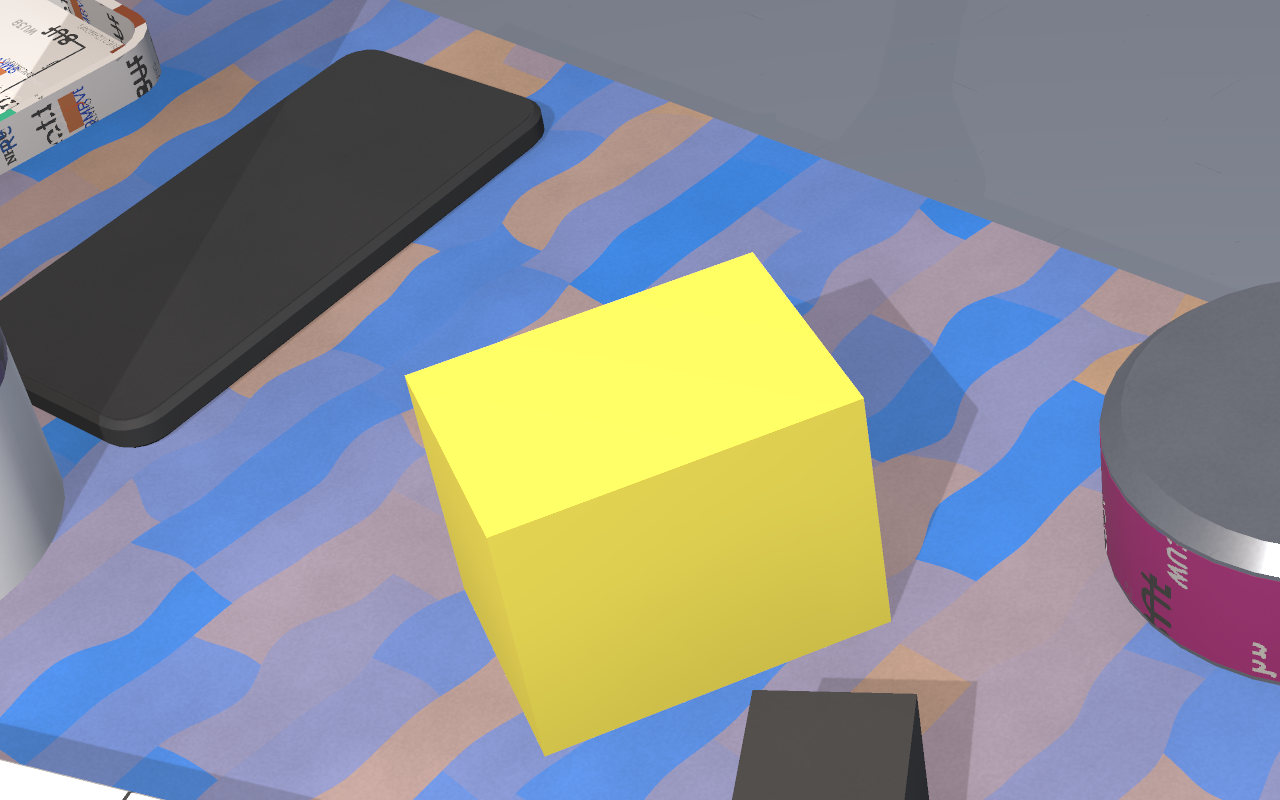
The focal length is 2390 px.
the block at x=655, y=498 distance to camera:
423 millimetres
closest between pixel x=179, y=361 and pixel x=1199, y=421:
pixel x=1199, y=421
closer: pixel x=851, y=415 or the phone at x=255, y=242:
pixel x=851, y=415
